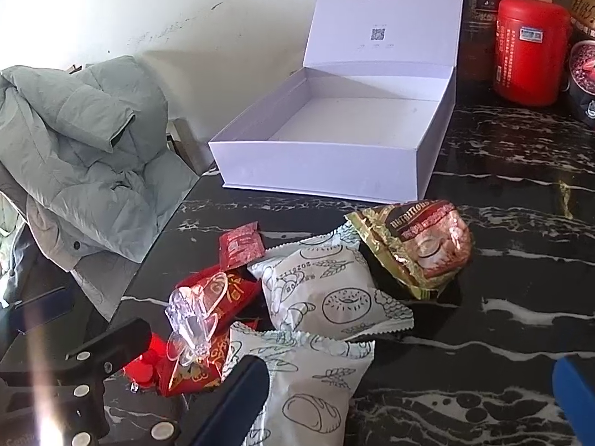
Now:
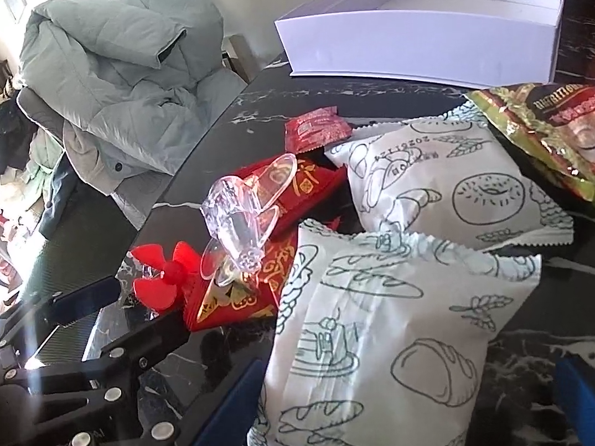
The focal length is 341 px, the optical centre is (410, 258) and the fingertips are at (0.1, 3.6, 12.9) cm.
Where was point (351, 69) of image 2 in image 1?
[268, 185]
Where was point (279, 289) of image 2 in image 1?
[221, 368]
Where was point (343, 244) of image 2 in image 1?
[256, 339]
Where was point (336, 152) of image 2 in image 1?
[254, 269]
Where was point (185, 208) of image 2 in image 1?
[148, 303]
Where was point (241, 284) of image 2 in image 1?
[197, 364]
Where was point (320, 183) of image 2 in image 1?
[245, 292]
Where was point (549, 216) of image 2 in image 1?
[392, 311]
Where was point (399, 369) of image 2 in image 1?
[286, 410]
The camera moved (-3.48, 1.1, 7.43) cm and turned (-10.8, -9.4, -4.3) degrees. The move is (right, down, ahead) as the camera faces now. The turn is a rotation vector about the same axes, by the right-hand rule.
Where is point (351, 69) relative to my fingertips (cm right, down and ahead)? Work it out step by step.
In image 1: (268, 185)
Lens distortion: too large to triangulate
Estimated depth ≈ 24.7 cm
Right of the camera ≈ -4.9 cm
Down from the camera ≈ -15.5 cm
Offset = (right, down, depth) - fingertips = (-4.9, -15.5, 24.7) - (0.1, 3.6, 12.9) = (-5.0, -19.1, 11.8) cm
Between the fingers? no
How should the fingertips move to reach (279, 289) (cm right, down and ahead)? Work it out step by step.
In image 1: (221, 368)
Lens distortion: too large to triangulate
Estimated depth ≈ 13.2 cm
Right of the camera ≈ -5.4 cm
Down from the camera ≈ 1.3 cm
Offset = (right, down, depth) - fingertips = (-5.4, 1.3, 13.2) - (0.1, 3.6, 12.9) = (-5.5, -2.3, 0.3) cm
Between the fingers? no
